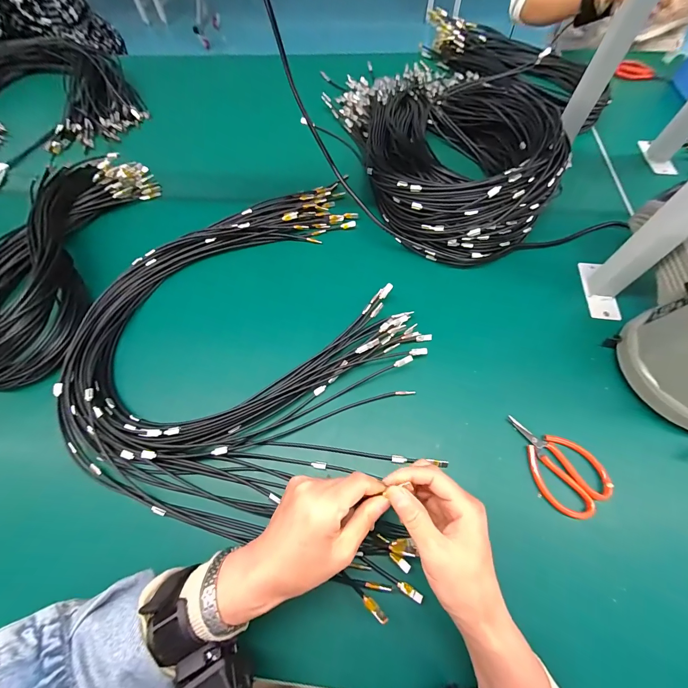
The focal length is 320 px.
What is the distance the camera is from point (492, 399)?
0.399 metres

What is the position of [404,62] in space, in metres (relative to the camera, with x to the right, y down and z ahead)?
(0.154, -0.719, 0.806)

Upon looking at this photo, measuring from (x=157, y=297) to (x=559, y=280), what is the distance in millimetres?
622

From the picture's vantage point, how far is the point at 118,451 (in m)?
0.373

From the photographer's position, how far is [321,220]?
543 millimetres

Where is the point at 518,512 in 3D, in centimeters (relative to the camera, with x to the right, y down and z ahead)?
(19.2, 18.5, 34.7)

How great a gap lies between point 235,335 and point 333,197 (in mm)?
308

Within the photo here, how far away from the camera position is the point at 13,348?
0.415m

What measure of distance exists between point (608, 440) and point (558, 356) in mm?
114

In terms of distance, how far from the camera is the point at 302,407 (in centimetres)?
39.8

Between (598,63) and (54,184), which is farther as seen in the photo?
(54,184)

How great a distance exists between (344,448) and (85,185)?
671 mm

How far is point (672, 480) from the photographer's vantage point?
33.5cm

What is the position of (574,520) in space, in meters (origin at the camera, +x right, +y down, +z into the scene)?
(0.242, 0.185, 0.330)

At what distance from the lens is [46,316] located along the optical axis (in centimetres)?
43.9

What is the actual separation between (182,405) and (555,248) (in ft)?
2.098

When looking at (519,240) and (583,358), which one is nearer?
(583,358)

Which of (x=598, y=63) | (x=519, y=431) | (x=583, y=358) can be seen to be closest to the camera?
(x=519, y=431)

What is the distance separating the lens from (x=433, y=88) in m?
0.680

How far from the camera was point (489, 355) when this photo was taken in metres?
0.437

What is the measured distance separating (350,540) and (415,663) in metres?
0.146

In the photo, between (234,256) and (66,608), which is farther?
(234,256)

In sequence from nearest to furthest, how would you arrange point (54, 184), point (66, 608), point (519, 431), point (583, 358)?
1. point (66, 608)
2. point (519, 431)
3. point (583, 358)
4. point (54, 184)
